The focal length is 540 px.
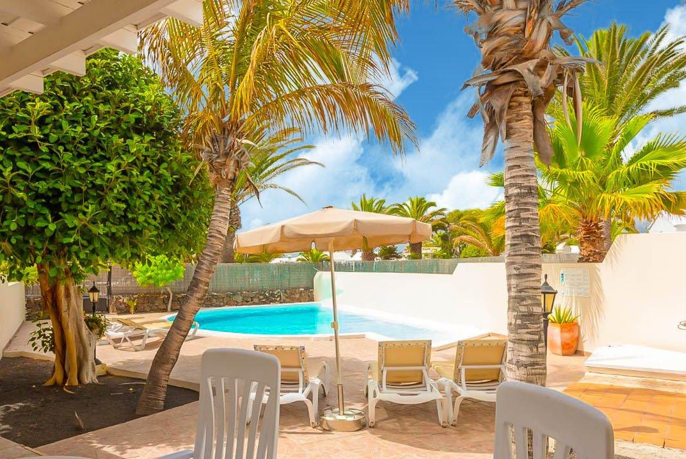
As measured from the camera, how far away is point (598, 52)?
15.3 m

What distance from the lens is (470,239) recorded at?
25.8 metres

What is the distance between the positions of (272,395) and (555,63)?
3.12m

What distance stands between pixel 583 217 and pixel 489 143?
7369 mm

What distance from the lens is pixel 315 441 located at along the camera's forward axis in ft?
17.5

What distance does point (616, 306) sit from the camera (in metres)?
9.75

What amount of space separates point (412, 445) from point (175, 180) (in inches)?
160

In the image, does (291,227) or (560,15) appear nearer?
(560,15)

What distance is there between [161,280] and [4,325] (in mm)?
6224

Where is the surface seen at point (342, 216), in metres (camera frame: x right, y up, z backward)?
(-0.02, 0.15, -6.31)

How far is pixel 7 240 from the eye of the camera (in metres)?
5.25

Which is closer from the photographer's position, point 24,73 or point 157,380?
point 24,73

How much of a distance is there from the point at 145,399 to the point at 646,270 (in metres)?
8.12

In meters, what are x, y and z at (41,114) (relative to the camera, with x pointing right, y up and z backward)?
(-3.16, 1.20, -5.48)

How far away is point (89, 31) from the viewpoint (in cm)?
299

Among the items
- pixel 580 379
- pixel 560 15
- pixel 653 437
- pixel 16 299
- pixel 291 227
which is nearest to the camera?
pixel 560 15

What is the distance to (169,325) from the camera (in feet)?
42.8

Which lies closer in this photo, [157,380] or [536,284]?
[536,284]

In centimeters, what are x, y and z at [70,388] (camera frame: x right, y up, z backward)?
(-398, -231, -750)

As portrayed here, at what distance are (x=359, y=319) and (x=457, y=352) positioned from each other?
40.7 feet

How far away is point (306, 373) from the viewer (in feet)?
20.4

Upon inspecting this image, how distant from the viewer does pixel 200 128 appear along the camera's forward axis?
7.03 metres

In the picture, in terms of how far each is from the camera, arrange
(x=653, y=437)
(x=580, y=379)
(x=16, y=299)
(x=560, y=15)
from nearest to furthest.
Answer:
(x=560, y=15) < (x=653, y=437) < (x=580, y=379) < (x=16, y=299)
